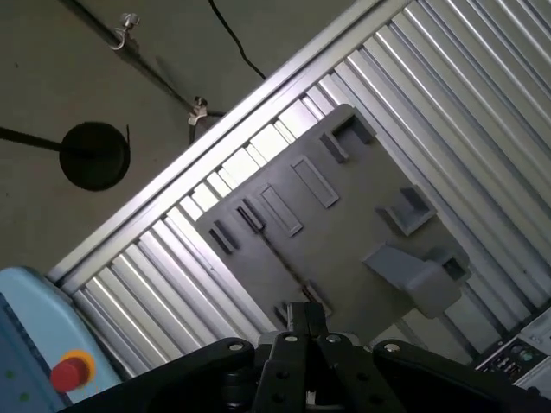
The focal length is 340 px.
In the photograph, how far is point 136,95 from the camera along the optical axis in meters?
1.164

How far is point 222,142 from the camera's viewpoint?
0.367 m

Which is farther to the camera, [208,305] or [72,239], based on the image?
[72,239]

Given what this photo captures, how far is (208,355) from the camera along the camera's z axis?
0.348 feet

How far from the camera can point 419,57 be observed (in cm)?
35.9

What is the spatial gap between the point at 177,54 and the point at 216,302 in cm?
103.9

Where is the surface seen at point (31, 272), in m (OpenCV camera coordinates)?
(-0.251, 0.068, 0.348)

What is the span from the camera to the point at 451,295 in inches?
8.67

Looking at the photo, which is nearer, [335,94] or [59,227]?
[335,94]

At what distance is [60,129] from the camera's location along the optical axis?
3.859ft

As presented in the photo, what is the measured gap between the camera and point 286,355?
103mm

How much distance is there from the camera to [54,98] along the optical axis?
1173 millimetres

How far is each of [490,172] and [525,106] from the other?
77 mm

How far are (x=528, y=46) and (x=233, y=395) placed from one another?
436 millimetres

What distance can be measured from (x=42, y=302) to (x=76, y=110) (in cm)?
104.0

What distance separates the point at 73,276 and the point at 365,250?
1.048 ft

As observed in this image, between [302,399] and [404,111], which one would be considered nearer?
[302,399]

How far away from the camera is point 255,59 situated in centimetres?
115.2

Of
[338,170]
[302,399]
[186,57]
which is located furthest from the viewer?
[186,57]

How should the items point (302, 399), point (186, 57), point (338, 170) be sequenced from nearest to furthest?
1. point (302, 399)
2. point (338, 170)
3. point (186, 57)

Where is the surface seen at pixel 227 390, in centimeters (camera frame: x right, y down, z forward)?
(-1.5, 5.8, 10.7)

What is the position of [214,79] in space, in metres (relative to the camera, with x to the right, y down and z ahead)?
(-0.204, -0.431, 1.156)

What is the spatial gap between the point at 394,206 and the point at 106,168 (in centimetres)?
106.7
